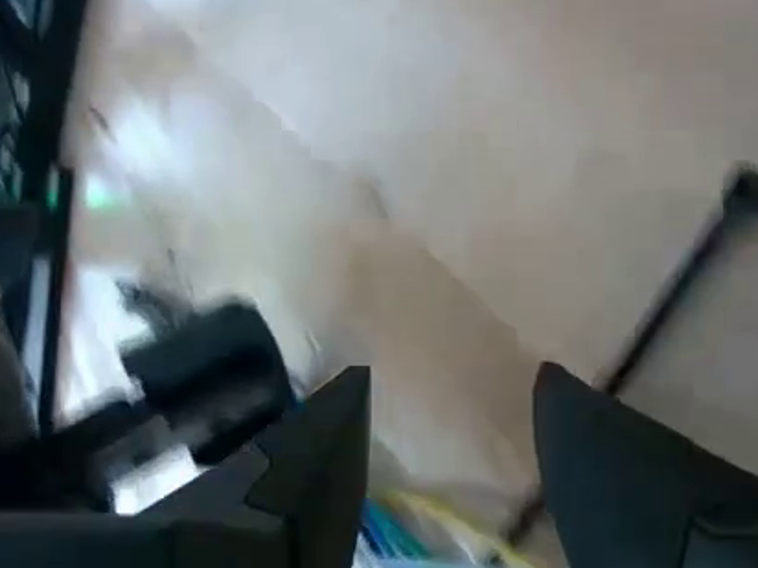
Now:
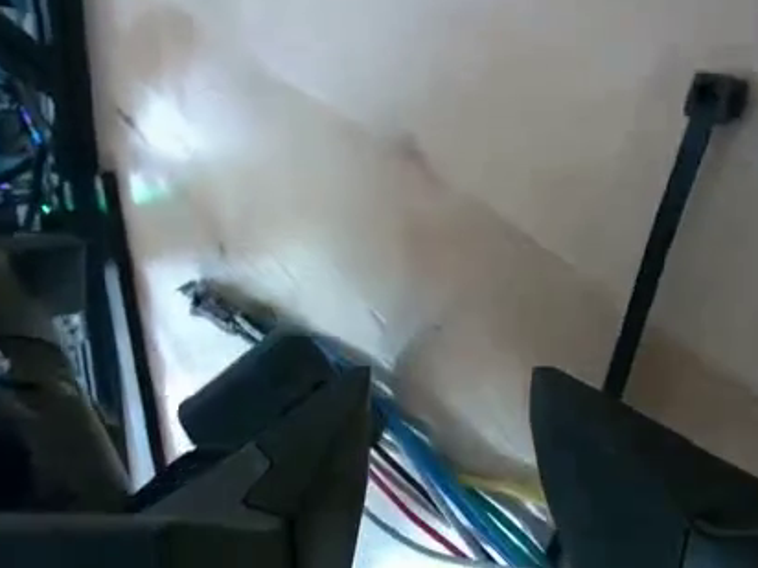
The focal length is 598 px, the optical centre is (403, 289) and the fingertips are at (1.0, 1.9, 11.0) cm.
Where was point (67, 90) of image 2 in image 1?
[47, 80]
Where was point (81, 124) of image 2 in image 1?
[53, 114]
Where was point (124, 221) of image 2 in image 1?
[70, 218]
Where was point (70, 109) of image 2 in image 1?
[47, 97]
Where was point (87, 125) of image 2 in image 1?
[57, 117]
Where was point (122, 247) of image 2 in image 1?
[61, 243]
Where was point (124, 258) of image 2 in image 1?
[60, 254]
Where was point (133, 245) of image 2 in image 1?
[73, 242]
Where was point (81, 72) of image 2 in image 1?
[66, 66]
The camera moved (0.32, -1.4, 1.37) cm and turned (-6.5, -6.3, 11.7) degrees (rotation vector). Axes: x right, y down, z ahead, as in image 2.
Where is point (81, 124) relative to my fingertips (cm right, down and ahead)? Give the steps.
Match in image 1: (53, 114)
Lens distortion: too large to triangulate
Depth ≈ 28.9 cm
Right of the camera ≈ -15.7 cm
Down from the camera ≈ -8.1 cm
Offset = (right, down, depth) - fingertips = (-15.7, -8.1, 28.9) - (1.0, 1.9, 11.0) = (-16.7, -10.0, 17.9) cm
Between the fingers? no
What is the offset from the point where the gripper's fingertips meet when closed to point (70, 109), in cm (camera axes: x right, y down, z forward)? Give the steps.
Match in image 1: (47, 97)
Lens distortion: too large to triangulate
Depth ≈ 28.6 cm
Right of the camera ≈ -16.1 cm
Down from the camera ≈ -8.7 cm
Offset = (right, down, depth) - fingertips = (-16.1, -8.7, 28.6) - (1.0, 1.9, 11.0) = (-17.1, -10.6, 17.6) cm
Between the fingers? no
